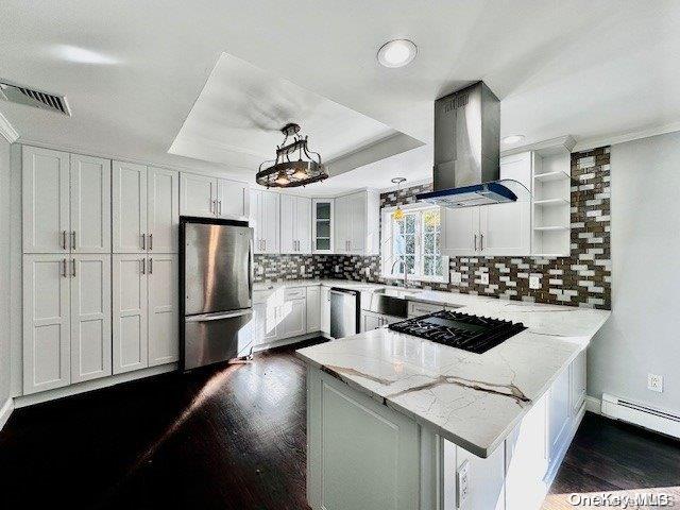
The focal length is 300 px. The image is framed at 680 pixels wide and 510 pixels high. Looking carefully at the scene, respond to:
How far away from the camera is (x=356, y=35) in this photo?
1.30m

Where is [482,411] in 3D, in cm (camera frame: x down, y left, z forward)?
(47, -43, 91)

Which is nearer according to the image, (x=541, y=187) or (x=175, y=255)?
(x=541, y=187)

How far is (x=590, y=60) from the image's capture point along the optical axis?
147cm

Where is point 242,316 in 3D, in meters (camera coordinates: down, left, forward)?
(0.73, 1.16, 3.62)

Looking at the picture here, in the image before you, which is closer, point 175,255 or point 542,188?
point 542,188

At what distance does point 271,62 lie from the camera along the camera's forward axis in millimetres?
1457

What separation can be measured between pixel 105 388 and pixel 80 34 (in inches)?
120

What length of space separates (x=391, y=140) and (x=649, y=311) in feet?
8.04

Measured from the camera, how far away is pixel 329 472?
4.42 ft

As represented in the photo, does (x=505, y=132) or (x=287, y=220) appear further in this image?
(x=287, y=220)

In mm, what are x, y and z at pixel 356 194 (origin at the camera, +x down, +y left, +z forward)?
(-882, -242, 4457)

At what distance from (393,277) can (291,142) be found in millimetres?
2312

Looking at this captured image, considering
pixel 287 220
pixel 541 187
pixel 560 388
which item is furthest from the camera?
pixel 287 220

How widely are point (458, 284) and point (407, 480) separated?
9.07ft

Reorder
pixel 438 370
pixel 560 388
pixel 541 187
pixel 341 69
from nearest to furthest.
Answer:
pixel 438 370
pixel 341 69
pixel 560 388
pixel 541 187

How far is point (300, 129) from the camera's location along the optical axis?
8.38 ft

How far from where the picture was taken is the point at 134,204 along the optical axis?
306 cm

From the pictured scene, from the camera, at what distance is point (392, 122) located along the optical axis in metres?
2.14

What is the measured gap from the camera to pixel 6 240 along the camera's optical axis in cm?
239

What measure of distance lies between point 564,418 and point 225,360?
3201 millimetres

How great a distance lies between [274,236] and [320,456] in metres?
3.40

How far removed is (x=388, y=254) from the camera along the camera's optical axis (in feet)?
14.4
